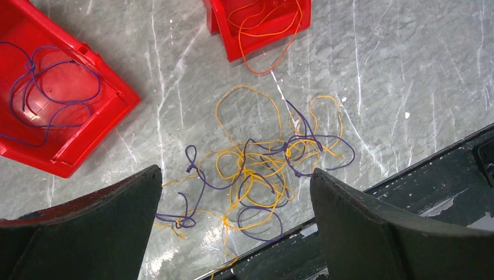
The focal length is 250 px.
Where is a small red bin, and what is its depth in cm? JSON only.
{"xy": [278, 18], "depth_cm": 30.5}
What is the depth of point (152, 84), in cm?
32.4
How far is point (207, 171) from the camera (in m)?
0.33
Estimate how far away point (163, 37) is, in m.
0.33
